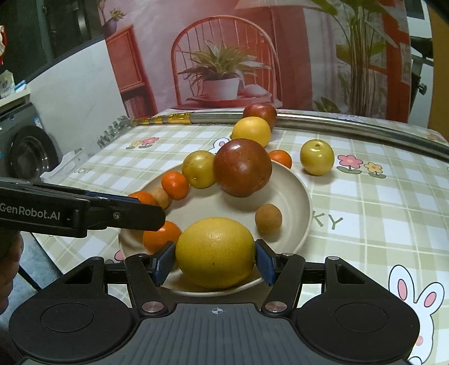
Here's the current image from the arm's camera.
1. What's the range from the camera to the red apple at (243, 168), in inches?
8.2 in from the camera.
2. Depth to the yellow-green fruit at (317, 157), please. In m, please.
0.233 m or so.
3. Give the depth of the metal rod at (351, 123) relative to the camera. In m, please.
Roughly 0.311 m from the viewpoint.
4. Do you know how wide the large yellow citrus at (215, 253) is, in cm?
That'd be about 5.0 cm.
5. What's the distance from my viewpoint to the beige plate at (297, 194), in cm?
I'd say 20.5 cm.
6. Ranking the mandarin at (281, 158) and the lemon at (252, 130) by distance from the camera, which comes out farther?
The lemon, I'd say.
